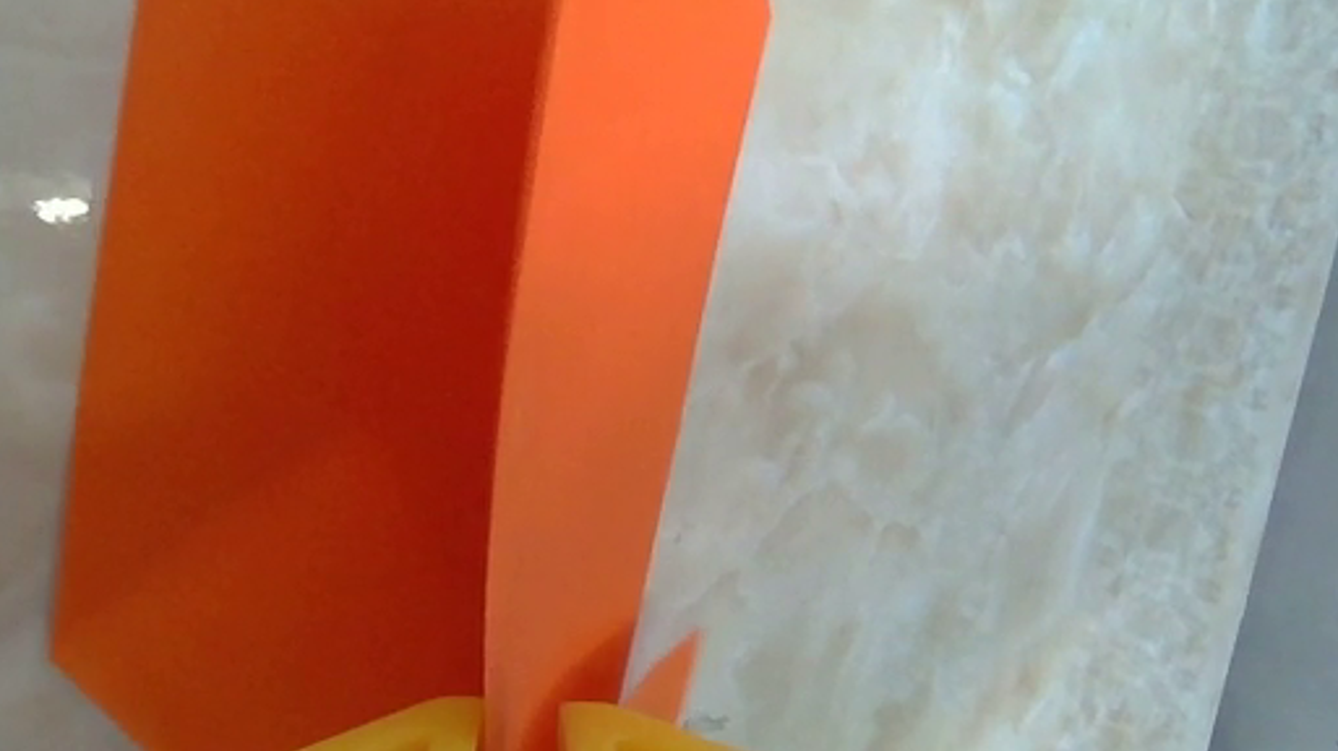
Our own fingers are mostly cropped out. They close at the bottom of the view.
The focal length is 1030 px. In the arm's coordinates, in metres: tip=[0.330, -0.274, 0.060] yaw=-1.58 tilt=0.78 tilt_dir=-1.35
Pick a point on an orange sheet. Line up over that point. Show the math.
Orange sheet: pixel (314, 314)
Spot straight below the gripper: (284, 588)
Offset right in the image ≈ 0.006 m
Offset up in the image ≈ 0.032 m
Image right, in the arm's axes = (cos(yaw), sin(yaw)) = (cos(-1.58), sin(-1.58)) = (-0.009, -1.000)
Image up, in the arm's axes = (-sin(yaw), cos(yaw)) = (1.000, -0.009)
Move = offset right × image right + offset up × image up = 0.006 × (-0.009, -1.000) + 0.032 × (1.000, -0.009) = (0.032, -0.006) m
Goal = tip + move = (0.330, -0.274) + (0.032, -0.006) = (0.362, -0.280) m
Length of the move = √(0.032² + (-0.006)²) = 0.033 m
Lined up before the move (within 0.02 m)? 0.033 ≥ 0.02, so no
